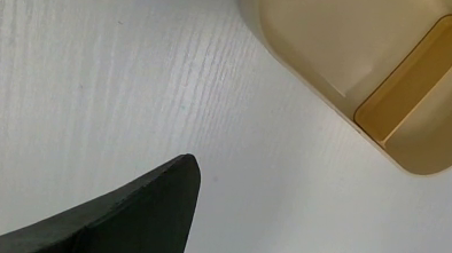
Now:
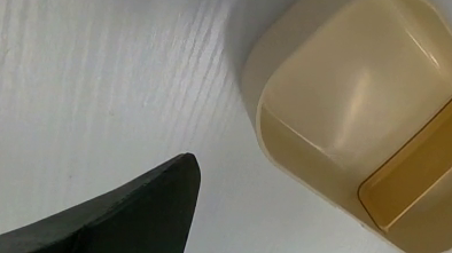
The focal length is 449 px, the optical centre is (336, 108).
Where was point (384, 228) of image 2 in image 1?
[381, 142]
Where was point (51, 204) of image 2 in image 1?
[65, 116]
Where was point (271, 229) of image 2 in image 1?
[274, 157]
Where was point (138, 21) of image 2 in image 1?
out of view
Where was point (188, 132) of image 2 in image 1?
[193, 46]
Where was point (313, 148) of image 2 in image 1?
[310, 68]
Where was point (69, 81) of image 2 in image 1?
out of view
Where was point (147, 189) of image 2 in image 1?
on the gripper
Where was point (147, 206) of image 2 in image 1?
on the gripper
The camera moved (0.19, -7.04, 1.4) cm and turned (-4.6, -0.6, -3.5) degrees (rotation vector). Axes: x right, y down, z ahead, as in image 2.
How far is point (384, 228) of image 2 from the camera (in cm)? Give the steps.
In image 1: (381, 142)
Lens distortion: small
With the camera's turn undone = (381, 142) rotated by (4.6, 0.6, 3.5) degrees = (385, 109)
Disparity in y = 109 − 228 = -119 px
Pixels from centre = 109 − 108 = 1 px
Depth = (focal length × move down − pixels from centre × move ahead) / disparity = (449 × (-7.04) − 1 × 1.4) / (-119) = (-3160.96 − 1.4) / (-119) = -3162.36 / (-119) = 26.6 cm
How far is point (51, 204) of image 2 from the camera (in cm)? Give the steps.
In image 1: (65, 116)
Lens distortion: too large to triangulate
Estimated depth ≈ 21.8 cm
